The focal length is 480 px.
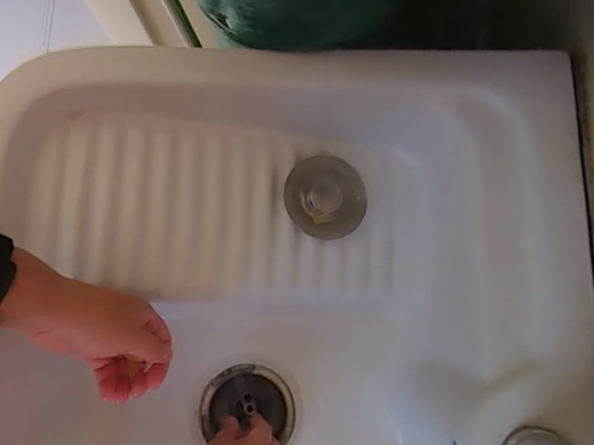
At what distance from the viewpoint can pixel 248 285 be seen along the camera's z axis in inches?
18.73

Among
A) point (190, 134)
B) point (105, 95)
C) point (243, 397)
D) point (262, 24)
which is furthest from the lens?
point (243, 397)

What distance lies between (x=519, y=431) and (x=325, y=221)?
238mm

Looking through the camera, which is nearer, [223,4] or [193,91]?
[223,4]

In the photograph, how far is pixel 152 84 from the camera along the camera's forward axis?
41.4 centimetres

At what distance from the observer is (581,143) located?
0.395 metres

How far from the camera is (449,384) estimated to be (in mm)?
416

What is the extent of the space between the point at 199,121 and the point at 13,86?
0.154 m

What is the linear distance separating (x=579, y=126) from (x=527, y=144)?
0.135 ft

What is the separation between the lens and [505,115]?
412 millimetres

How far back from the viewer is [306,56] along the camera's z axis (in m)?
0.410

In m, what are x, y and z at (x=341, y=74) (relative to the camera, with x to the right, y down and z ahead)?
(0.038, -0.128, 0.417)

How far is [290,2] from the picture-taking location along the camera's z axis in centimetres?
34.7

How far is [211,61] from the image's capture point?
16.32 inches

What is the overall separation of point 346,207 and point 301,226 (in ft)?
0.156

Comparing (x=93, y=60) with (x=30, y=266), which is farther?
(x=93, y=60)

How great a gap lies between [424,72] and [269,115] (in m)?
0.142

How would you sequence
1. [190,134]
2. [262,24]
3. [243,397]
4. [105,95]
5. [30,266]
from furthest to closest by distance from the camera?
[243,397], [190,134], [105,95], [262,24], [30,266]

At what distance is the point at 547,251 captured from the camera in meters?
0.398

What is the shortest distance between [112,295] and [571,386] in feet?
1.161

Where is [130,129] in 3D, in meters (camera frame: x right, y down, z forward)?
(-0.153, -0.085, 0.442)

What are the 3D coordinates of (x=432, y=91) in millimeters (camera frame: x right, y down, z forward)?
(117, -113, 418)

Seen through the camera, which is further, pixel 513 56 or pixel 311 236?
pixel 311 236
